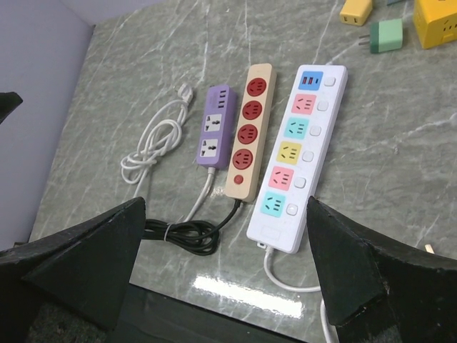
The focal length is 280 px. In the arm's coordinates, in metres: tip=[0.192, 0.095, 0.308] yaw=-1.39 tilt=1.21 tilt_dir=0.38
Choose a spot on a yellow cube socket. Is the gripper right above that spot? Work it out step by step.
Yellow cube socket: at (435, 17)
Spot straight below the gripper: (329, 236)
Gap right in the picture ≈ 0.170 m
Gap up in the picture ≈ 0.272 m
Picture right, in the arm's axes = (cos(yaw), sin(yaw)) = (cos(-1.39), sin(-1.39)) = (0.180, -0.984)
Picture up, in the arm's axes = (-sin(yaw), cos(yaw)) = (0.984, 0.180)
Move = gap right · picture right + gap up · picture up = 0.170 · (0.180, -0.984) + 0.272 · (0.984, 0.180) = (0.298, -0.118) m
Target = tip + move = (0.192, 0.095) + (0.298, -0.118) = (0.490, -0.023) m
Length of the move = √(0.298² + (-0.118)²) = 0.321 m
Lined up (within 0.02 m)? 0.321 ≥ 0.02, so no
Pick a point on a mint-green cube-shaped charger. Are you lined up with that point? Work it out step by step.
Mint-green cube-shaped charger: at (386, 33)
Spot straight below the gripper: (329, 236)
Gap right in the picture ≈ 0.115 m
Gap up in the picture ≈ 0.295 m
Picture right, in the arm's axes = (cos(yaw), sin(yaw)) = (cos(-1.39), sin(-1.39)) = (0.180, -0.984)
Picture up, in the arm's axes = (-sin(yaw), cos(yaw)) = (0.984, 0.180)
Move = gap right · picture right + gap up · picture up = 0.115 · (0.180, -0.984) + 0.295 · (0.984, 0.180) = (0.311, -0.060) m
Target = tip + move = (0.192, 0.095) + (0.311, -0.060) = (0.503, 0.035) m
Length of the move = √(0.311² + (-0.060)²) = 0.317 m
Lined up (within 0.02 m)? 0.317 ≥ 0.02, so no
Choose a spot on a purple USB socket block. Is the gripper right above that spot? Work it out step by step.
Purple USB socket block: at (218, 123)
Spot straight below the gripper: (329, 236)
Gap right in the picture ≈ -0.175 m
Gap up in the picture ≈ 0.206 m
Picture right, in the arm's axes = (cos(yaw), sin(yaw)) = (cos(-1.39), sin(-1.39)) = (0.180, -0.984)
Picture up, in the arm's axes = (-sin(yaw), cos(yaw)) = (0.984, 0.180)
Move = gap right · picture right + gap up · picture up = -0.175 · (0.180, -0.984) + 0.206 · (0.984, 0.180) = (0.171, 0.209) m
Target = tip + move = (0.192, 0.095) + (0.171, 0.209) = (0.363, 0.304) m
Length of the move = √(0.171² + 0.209²) = 0.270 m
Lined up (within 0.02 m)? 0.270 ≥ 0.02, so no
